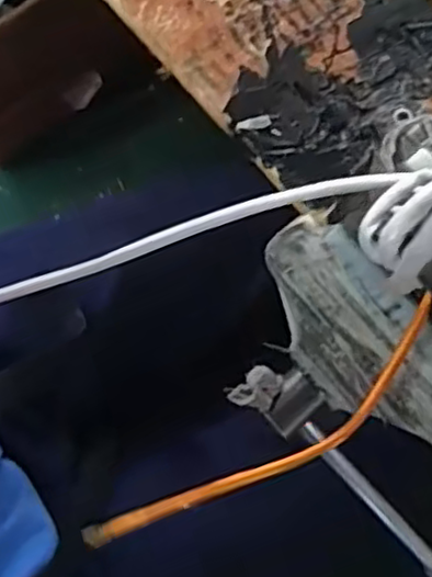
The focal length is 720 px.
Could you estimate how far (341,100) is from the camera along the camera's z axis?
0.413m

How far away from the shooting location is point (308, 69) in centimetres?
41.4

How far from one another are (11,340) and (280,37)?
0.938 ft

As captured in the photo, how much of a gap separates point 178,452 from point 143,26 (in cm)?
29.9

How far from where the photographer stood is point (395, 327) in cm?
27.6

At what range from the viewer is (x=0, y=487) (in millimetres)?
494

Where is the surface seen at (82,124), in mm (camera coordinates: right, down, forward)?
(-239, -295, 1265)

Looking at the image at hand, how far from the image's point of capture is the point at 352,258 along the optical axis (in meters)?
0.276

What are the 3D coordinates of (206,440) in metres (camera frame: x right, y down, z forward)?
(-0.006, 0.108, 0.540)

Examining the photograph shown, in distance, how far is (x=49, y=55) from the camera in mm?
975

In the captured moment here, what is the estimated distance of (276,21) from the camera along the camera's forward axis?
1.366 ft

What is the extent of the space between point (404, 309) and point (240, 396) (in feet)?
0.299

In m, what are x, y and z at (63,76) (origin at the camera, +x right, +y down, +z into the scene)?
(-0.232, -0.323, 1.061)

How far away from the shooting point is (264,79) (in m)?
0.414

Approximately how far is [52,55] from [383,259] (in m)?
0.836

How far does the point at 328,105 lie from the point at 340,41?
0.134 feet

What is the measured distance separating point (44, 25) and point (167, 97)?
0.386 meters

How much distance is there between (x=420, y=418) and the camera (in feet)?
0.913
